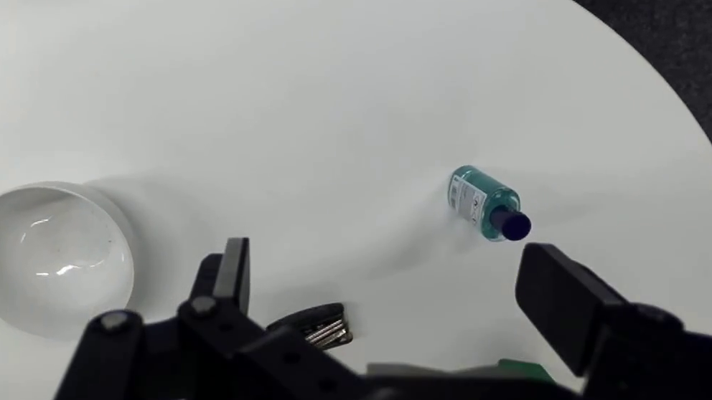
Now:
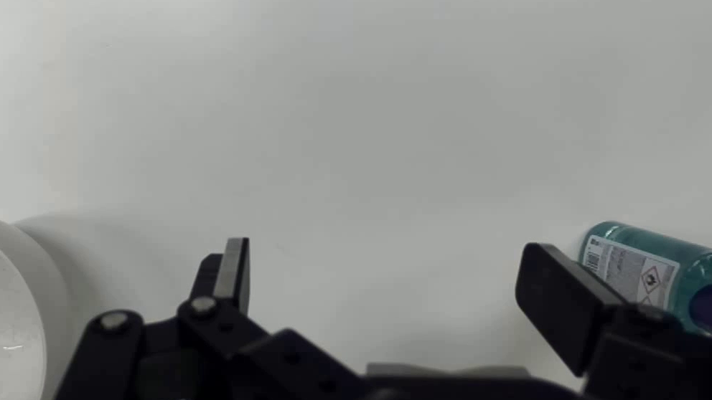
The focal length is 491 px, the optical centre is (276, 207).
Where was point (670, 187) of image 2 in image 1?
[502, 144]
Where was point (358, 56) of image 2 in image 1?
[314, 66]
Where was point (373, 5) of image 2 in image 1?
[323, 32]
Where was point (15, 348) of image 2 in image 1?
[92, 266]
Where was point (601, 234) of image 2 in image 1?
[460, 175]
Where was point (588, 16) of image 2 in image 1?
[456, 39]
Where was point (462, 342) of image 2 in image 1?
[382, 243]
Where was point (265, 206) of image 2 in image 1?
[257, 165]
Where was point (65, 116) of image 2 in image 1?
[115, 110]
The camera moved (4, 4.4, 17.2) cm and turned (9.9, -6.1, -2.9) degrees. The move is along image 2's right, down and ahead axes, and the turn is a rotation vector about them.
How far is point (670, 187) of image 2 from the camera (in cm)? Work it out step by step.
Match in image 1: (502, 144)
Lens distortion: small
Without the rotation = (502, 144) rotated by (-9.9, 6.1, 2.9) degrees = (568, 242)
Parallax in x = 568 − 670 = -102 px
Pixels from centre = 568 − 276 = 292 px
Depth = (focal length × move right − pixels from centre × move ahead) ÷ parallax = (491 × 4 − 292 × 17.2) ÷ (-102) = (1964 − 5022.4) ÷ (-102) = -3058.4 ÷ (-102) = 30.0 cm
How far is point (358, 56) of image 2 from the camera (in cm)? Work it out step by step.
Match in image 1: (314, 66)
Lens distortion: small
Without the rotation = (314, 66) rotated by (-9.9, 6.1, 2.9) degrees = (370, 156)
Parallax in y = 156 − 56 = 100 px
Pixels from centre = 156 − 207 = -51 px
Depth = (focal length × move down − pixels from centre × move ahead) ÷ parallax = (491 × 4.4 − (-51) × 17.2) ÷ 100 = (2160.4 − (-877.2)) ÷ 100 = 3037.6 ÷ 100 = 30.4 cm
